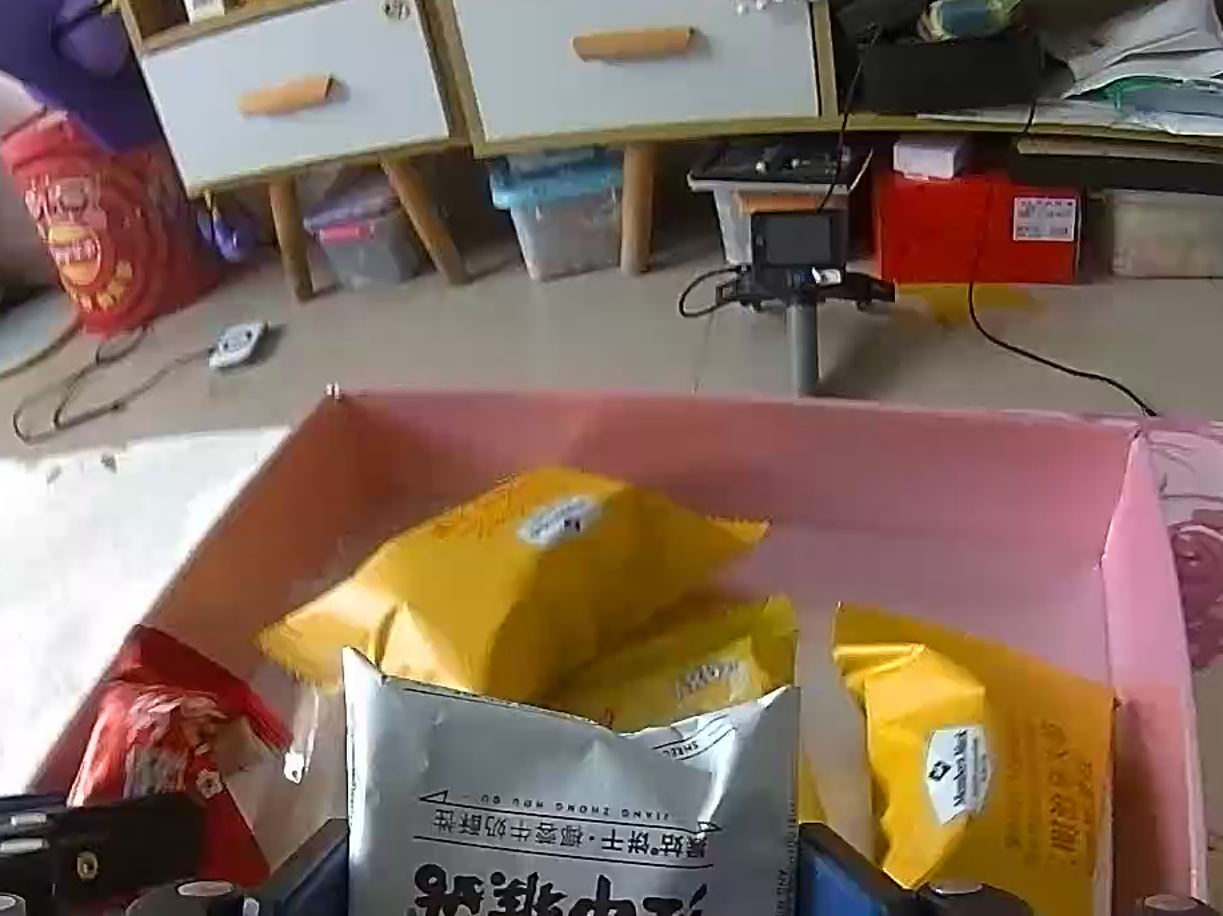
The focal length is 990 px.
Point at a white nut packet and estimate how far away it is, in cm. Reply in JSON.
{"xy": [554, 882], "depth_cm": 12.1}
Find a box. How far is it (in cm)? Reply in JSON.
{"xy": [976, 226], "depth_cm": 93.1}
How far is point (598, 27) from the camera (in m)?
0.86
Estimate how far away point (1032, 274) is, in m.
0.95
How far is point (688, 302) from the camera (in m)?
1.04
